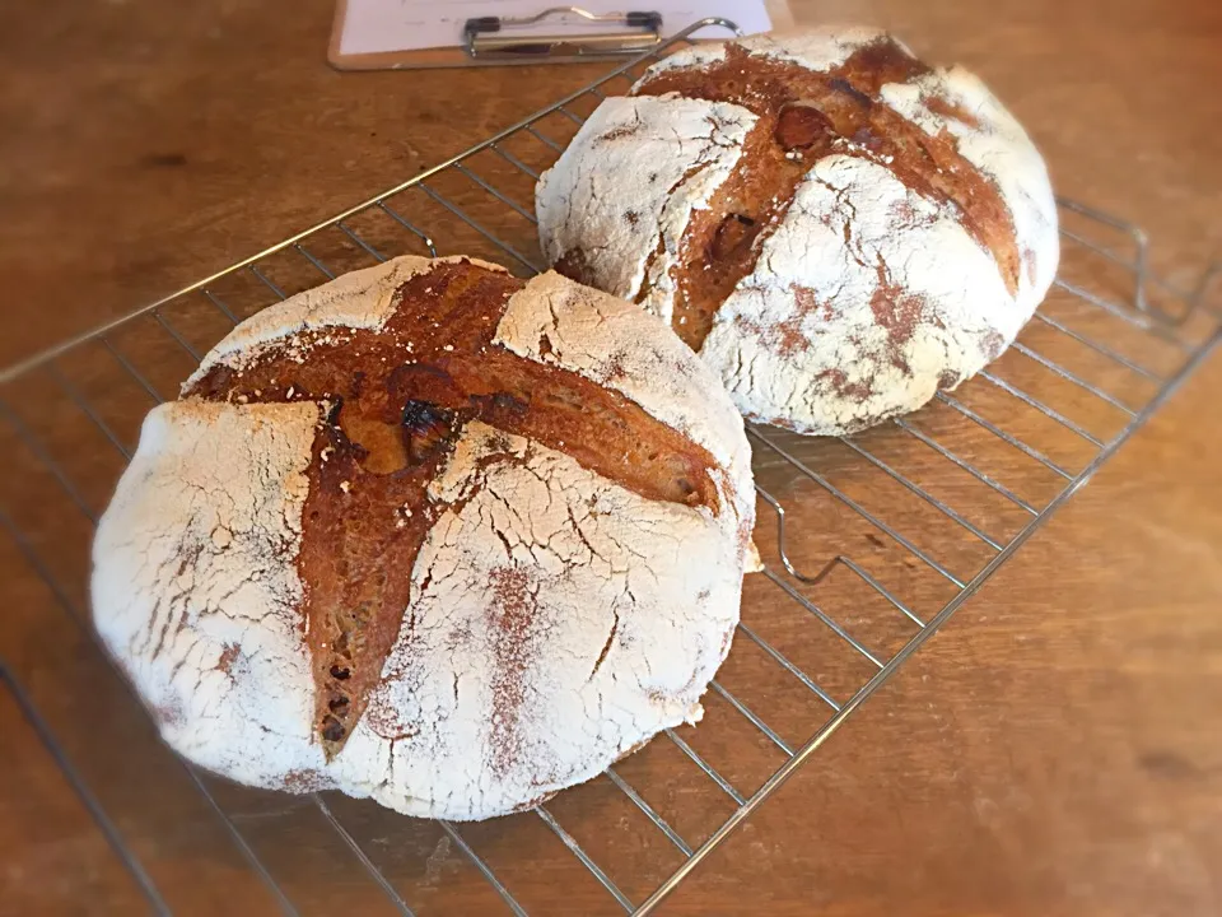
Query: Would you mind estimating how wide the round bread loaf at pixel (428, 543) is? Tell me briefly.
Result: Maybe 22.0 cm.
